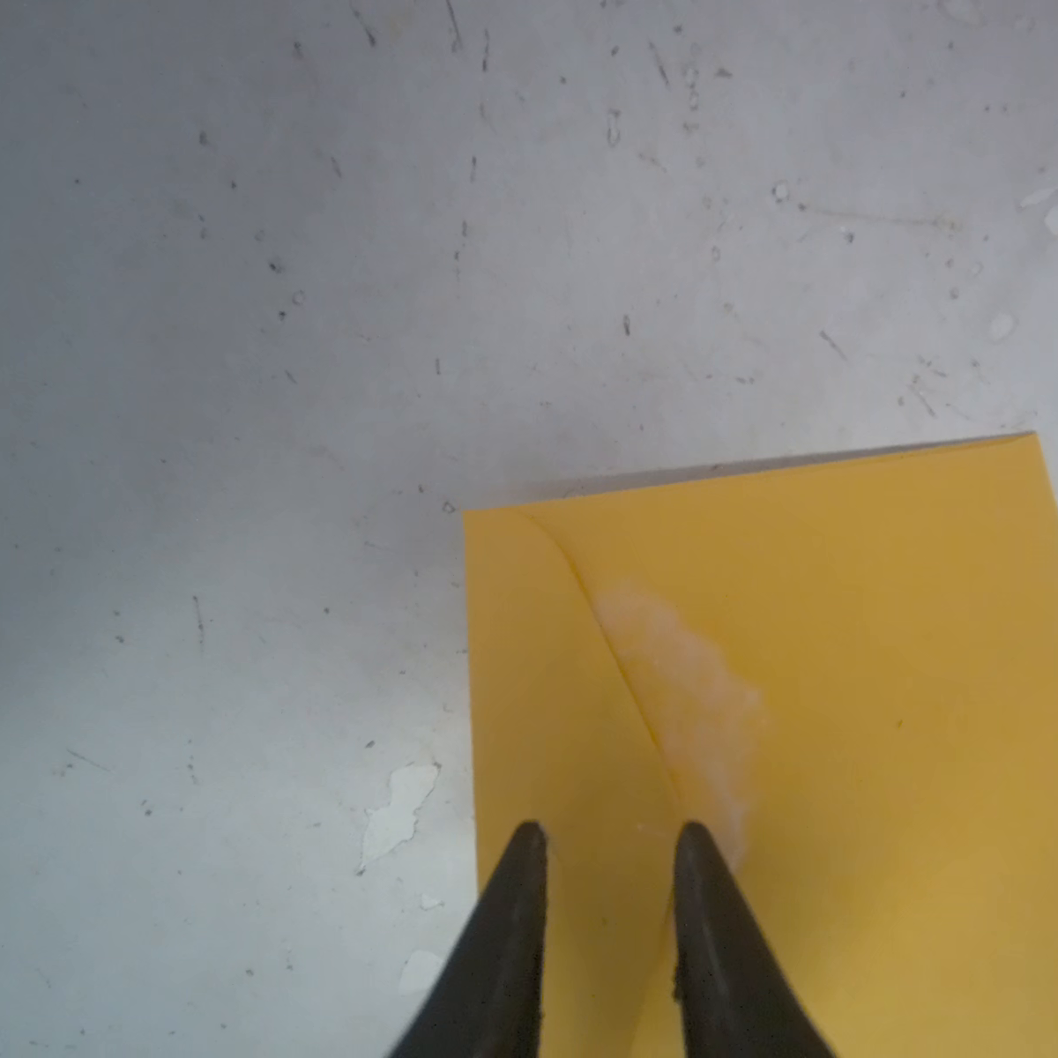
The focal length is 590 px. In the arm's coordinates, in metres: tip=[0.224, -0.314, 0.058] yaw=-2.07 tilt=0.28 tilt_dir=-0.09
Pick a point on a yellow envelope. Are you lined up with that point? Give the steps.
Yellow envelope: pixel (786, 655)
Spot straight below the gripper: (620, 827)
Offset right in the picture ≈ 0.028 m
Offset up in the picture ≈ 0.026 m
Picture right, in the arm's axes = (cos(yaw), sin(yaw)) = (cos(-2.07), sin(-2.07)) = (-0.479, -0.878)
Picture up, in the arm's axes = (-sin(yaw), cos(yaw)) = (0.878, -0.479)
Move = offset right × picture right + offset up × picture up = 0.028 × (-0.479, -0.878) + 0.026 × (0.878, -0.479) = (0.009, -0.037) m
Goal = tip + move = (0.224, -0.314) + (0.009, -0.037) = (0.233, -0.351) m
Length of the move = √(0.009² + (-0.037)²) = 0.038 m
Lined up (within 0.02 m)? 0.038 ≥ 0.02, so no
